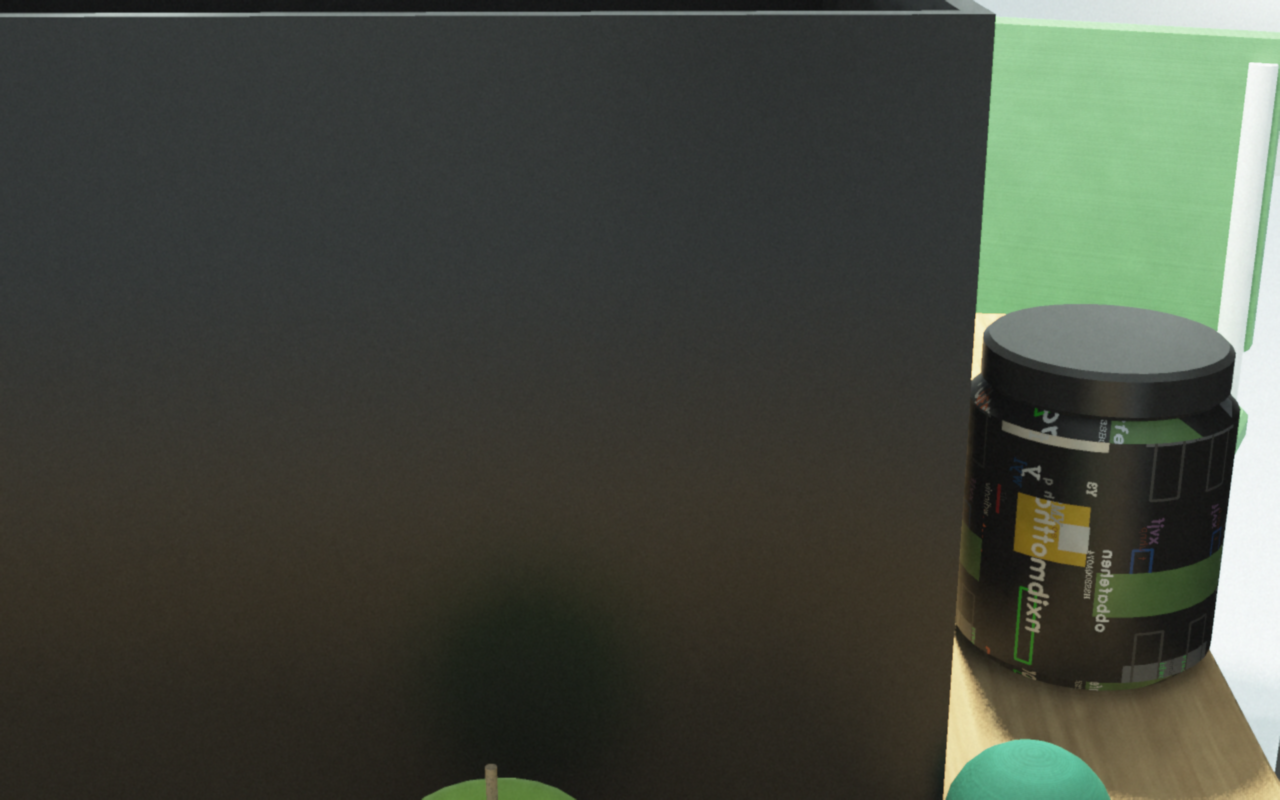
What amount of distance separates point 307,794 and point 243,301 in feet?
0.427

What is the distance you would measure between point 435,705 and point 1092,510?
0.684 feet

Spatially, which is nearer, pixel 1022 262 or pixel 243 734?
pixel 243 734

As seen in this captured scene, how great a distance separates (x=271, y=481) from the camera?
39.4 cm

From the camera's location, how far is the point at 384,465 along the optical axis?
1.289 ft

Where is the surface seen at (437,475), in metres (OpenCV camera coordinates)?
(-0.048, 0.018, 0.394)

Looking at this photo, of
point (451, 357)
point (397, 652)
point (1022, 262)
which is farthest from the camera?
point (1022, 262)

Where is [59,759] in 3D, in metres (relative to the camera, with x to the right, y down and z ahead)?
(-0.146, 0.091, 0.420)

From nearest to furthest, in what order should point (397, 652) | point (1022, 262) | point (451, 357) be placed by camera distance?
point (451, 357) < point (397, 652) < point (1022, 262)

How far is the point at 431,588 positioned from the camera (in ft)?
1.324

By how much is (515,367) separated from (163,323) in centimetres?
8.1

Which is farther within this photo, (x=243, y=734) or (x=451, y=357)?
(x=243, y=734)

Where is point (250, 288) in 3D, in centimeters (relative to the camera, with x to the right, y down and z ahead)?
(-8.8, -2.5, 37.8)

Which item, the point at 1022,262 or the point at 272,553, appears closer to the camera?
the point at 272,553

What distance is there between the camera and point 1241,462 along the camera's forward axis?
9.384 ft

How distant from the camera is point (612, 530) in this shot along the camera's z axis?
0.398m

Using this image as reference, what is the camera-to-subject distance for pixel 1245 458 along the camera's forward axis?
2.878 metres

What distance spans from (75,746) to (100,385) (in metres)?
0.097

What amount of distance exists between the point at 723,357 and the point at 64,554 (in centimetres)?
16.5

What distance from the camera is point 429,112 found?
36.5 cm

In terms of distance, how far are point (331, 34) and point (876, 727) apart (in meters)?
0.212

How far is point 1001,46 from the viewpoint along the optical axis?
5.857 feet

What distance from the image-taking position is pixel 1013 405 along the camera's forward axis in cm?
50.9
